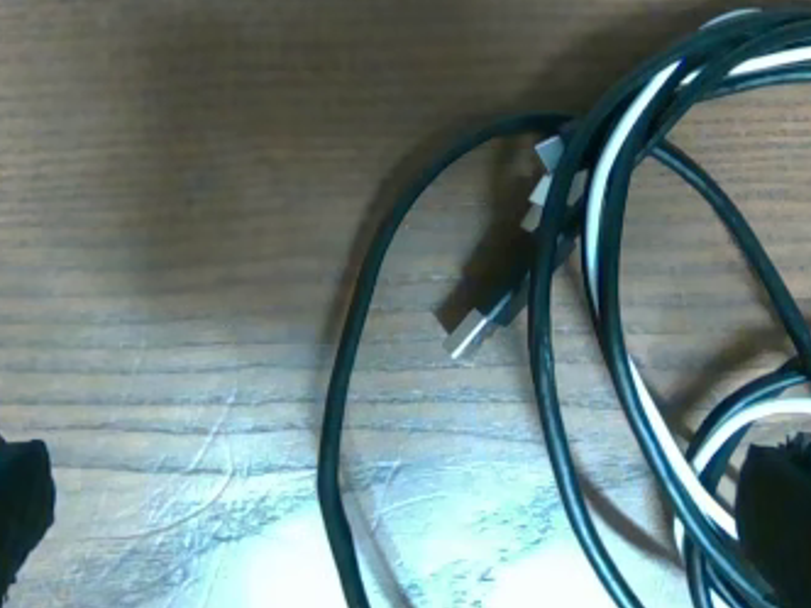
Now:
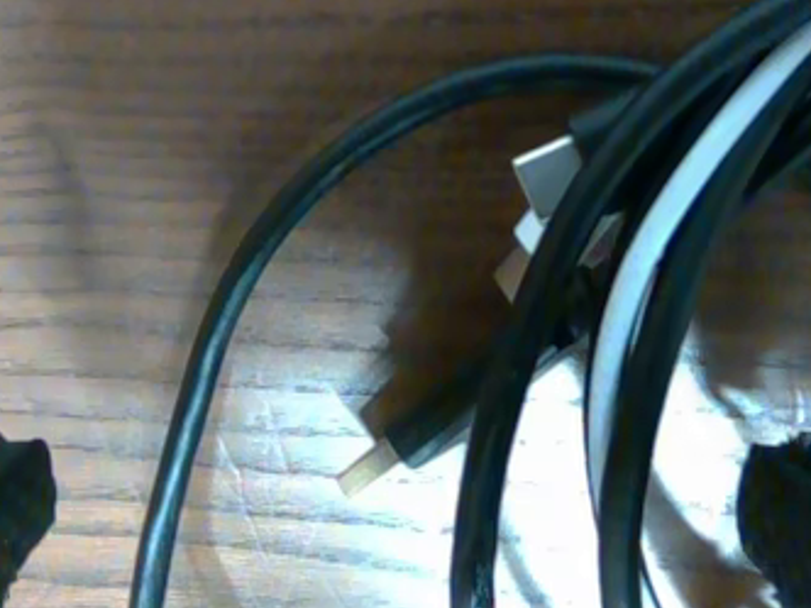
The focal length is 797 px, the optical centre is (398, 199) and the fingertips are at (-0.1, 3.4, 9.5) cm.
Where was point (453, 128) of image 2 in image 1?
[489, 149]
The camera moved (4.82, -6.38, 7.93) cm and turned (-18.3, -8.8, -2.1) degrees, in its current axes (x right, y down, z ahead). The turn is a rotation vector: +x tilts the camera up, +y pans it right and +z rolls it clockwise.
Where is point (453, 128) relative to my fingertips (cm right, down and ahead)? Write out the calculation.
Same point in image 1: (489, 149)
Lens distortion: small
Corrected for the turn = (489, 149) rotated by (18.3, 8.8, 2.1) degrees = (636, -122)
Parallax in y = -122 - 128 = -250 px
Pixels from centre = -122 - 199 = -321 px
Depth = (focal length * move down - pixels from centre * move ahead) / parallax = (797 * (-6.38) - (-321) * 7.93) / (-250) = (-5084.86 - (-2545.53)) / (-250) = -2539.33 / (-250) = 10.2 cm
Right of the camera = (x - centre x) * depth / focal length = (453 - 398) * 10.2 / 797 = 0.7 cm
Down from the camera = (y - centre y) * depth / focal length = (128 - 199) * 10.2 / 797 = -0.9 cm
Offset = (right, down, depth) - fingertips = (0.7, -0.9, 10.2) - (-0.1, 3.4, 9.5) = (0.8, -4.3, 0.7) cm
Between the fingers? no
